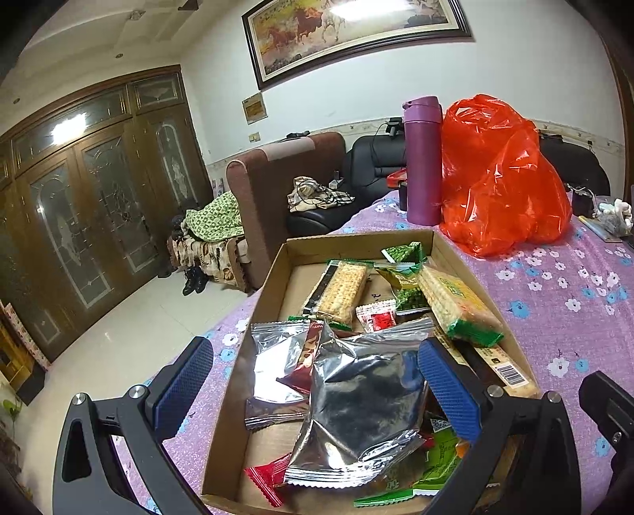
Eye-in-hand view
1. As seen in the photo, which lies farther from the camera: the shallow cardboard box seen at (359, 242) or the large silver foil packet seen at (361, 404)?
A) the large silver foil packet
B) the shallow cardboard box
B)
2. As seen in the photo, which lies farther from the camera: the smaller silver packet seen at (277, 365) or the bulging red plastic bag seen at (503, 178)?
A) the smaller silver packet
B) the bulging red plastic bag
B)
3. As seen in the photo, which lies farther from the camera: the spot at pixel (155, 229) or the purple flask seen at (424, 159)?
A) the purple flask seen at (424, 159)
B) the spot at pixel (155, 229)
B)
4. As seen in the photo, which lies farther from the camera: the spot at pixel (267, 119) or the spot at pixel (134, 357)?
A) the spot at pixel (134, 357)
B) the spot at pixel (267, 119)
B)
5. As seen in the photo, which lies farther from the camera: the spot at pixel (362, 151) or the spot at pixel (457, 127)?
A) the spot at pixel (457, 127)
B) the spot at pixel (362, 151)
B)
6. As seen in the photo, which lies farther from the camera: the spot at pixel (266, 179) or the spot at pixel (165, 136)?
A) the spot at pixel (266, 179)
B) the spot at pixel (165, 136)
B)
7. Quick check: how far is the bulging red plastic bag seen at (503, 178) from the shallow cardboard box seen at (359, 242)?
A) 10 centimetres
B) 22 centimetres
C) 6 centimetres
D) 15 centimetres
B)
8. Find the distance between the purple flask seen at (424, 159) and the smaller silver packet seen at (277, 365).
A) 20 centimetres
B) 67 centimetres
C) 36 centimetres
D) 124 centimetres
C)
